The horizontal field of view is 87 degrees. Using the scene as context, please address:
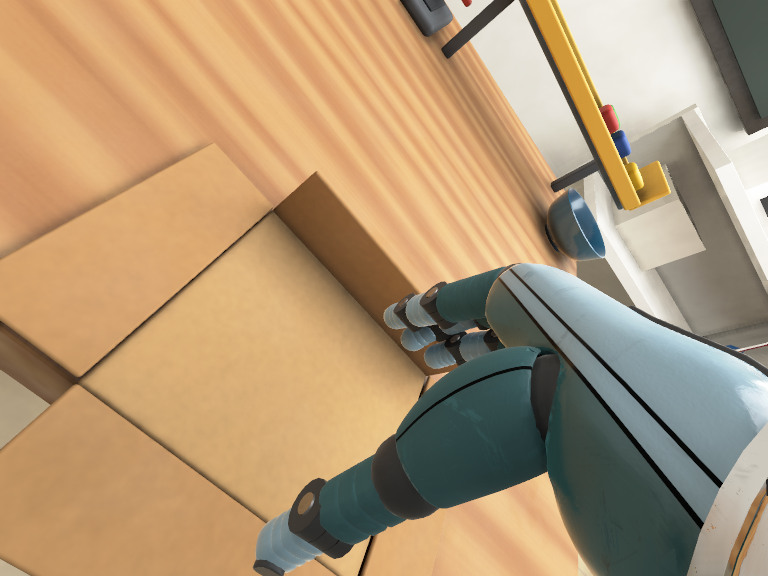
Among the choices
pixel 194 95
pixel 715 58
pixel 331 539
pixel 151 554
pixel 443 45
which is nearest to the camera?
pixel 331 539

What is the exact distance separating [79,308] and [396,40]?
47.5 cm

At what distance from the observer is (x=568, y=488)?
0.06m

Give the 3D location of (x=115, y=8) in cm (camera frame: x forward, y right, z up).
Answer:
(22.8, -15.1, 15.7)

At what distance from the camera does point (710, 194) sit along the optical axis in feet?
7.98

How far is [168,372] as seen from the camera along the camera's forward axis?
6.95 inches

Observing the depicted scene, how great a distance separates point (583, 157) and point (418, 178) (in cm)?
278.5

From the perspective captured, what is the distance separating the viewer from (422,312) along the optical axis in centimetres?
15.7

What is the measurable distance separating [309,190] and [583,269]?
3178 millimetres

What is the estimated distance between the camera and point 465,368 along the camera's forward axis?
8.5 centimetres

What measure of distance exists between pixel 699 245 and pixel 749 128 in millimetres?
783

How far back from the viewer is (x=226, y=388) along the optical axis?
19.2 centimetres

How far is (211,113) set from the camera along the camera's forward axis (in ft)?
0.82

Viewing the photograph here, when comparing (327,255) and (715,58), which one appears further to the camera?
(715,58)

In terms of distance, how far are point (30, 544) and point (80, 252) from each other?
10.4 centimetres

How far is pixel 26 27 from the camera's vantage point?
0.623ft

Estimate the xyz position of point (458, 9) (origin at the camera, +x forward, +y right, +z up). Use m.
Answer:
(2.470, 0.454, 1.696)

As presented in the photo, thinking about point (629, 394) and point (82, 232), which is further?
point (82, 232)

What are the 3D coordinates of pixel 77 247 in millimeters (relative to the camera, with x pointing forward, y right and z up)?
(167, -126, 17)

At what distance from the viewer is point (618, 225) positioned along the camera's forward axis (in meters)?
2.23

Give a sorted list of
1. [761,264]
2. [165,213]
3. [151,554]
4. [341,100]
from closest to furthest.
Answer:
[151,554] < [165,213] < [341,100] < [761,264]

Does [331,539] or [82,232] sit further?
[82,232]

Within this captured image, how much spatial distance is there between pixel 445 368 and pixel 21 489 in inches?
8.72
